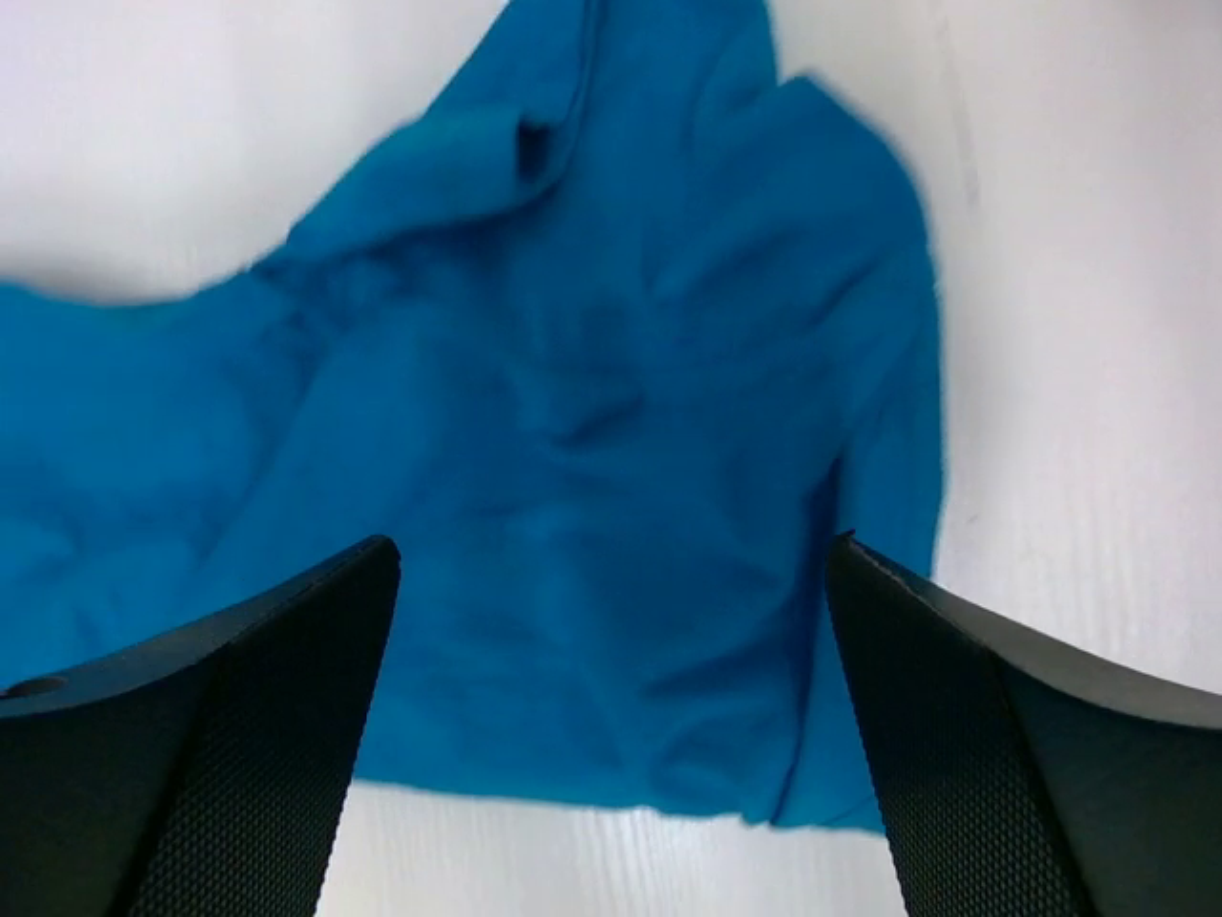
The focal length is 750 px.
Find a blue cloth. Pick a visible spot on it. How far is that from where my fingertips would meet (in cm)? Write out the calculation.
Where the fingertips would meet: pixel (604, 546), depth ~ 14.9 cm
Blue cloth: pixel (596, 342), depth ~ 22.3 cm
Forward = object depth - fingertip depth = 22.3 - 14.9 = 7.4 cm
Right of the fingertips ~ -0.3 cm
Down from the fingertips ~ -5.2 cm
Distance = sqrt(forward**2 + right**2 + down**2) = sqrt(7.4**2 + (-0.3)**2 + (-5.2)**2) = 9.0 cm
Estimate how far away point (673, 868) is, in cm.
23.2
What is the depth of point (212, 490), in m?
0.23
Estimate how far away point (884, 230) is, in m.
0.21
